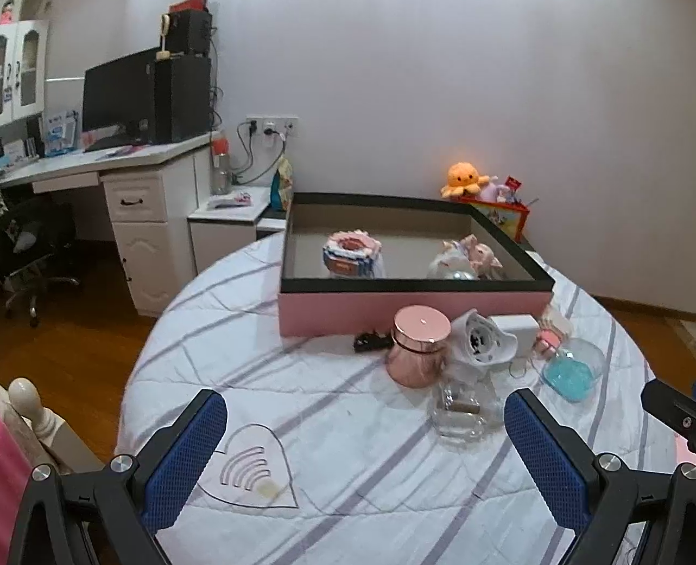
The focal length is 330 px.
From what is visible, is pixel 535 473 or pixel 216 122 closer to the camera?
pixel 535 473

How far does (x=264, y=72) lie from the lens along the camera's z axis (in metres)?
1.26

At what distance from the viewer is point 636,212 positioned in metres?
1.37

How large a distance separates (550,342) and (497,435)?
0.13 metres

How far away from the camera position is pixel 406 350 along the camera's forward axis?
242mm

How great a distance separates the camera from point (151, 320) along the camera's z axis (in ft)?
4.36

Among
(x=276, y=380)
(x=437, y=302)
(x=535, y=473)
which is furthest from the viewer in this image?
(x=437, y=302)

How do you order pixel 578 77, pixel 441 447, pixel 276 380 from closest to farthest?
pixel 441 447, pixel 276 380, pixel 578 77

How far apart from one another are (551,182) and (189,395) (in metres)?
1.74

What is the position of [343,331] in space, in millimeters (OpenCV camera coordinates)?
(-4, 44, 300)

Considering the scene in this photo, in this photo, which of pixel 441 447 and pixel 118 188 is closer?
pixel 441 447

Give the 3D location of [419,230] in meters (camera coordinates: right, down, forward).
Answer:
(0.109, -0.080, 0.502)

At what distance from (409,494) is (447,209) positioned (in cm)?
42.2

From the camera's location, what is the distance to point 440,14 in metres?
1.06

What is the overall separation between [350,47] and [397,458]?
4.932 ft

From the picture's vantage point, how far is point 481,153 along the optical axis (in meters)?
1.38

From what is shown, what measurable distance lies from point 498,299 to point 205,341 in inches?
10.97

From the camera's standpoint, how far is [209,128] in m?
1.33

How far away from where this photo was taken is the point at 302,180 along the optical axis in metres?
1.52

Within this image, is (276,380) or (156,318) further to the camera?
(156,318)

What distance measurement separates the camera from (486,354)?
0.26m

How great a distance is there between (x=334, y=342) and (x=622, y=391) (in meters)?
0.30

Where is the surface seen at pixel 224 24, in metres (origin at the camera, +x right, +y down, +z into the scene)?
(-0.583, -1.196, 1.122)
